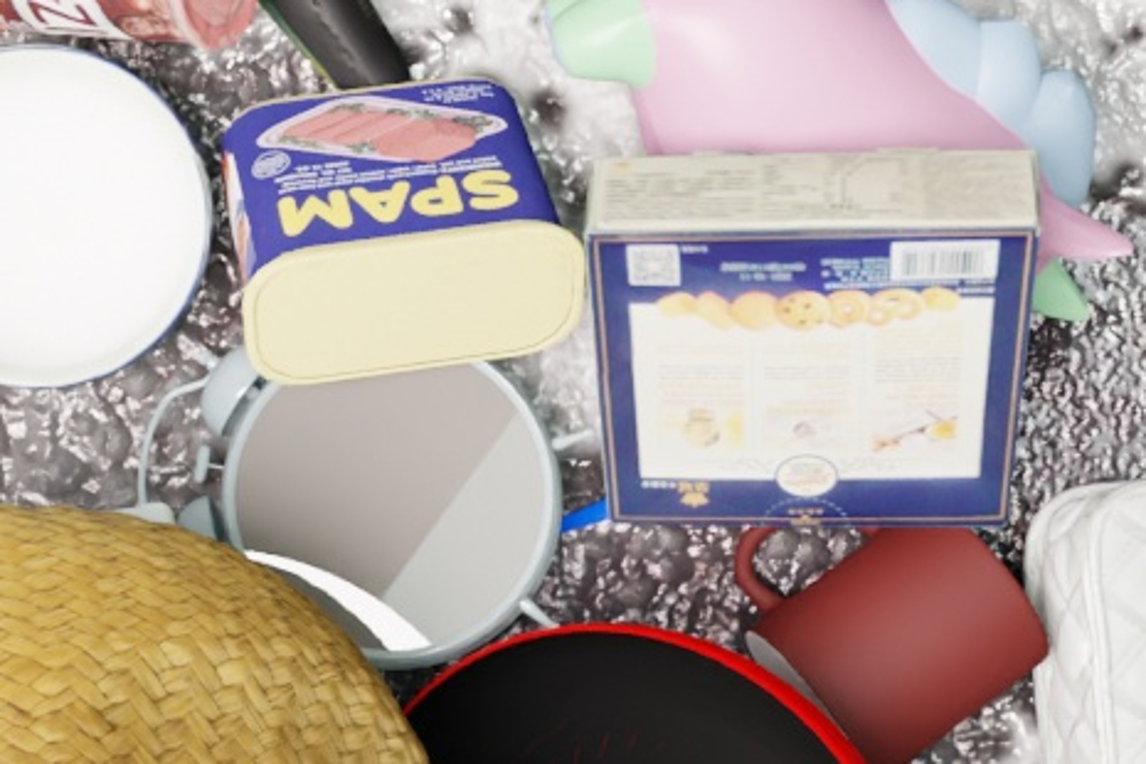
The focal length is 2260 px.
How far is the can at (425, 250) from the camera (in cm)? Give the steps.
Endpoints: (241, 293), (583, 247)
Actual size ≈ 12.1 cm
Apparent size = √((583 − 241)² + (293 − 247)²) = 345 px
Depth = focal length × actual size / apparent size = 2260 × 12.1 / 345 = 79.3 cm
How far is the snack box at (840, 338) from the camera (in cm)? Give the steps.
Endpoints: (592, 332), (1027, 332)
Actual size ≈ 14.9 cm
Apparent size = 1027 − 592 = 435 px
Depth = focal length × actual size / apparent size = 2260 × 14.9 / 435 = 77.4 cm
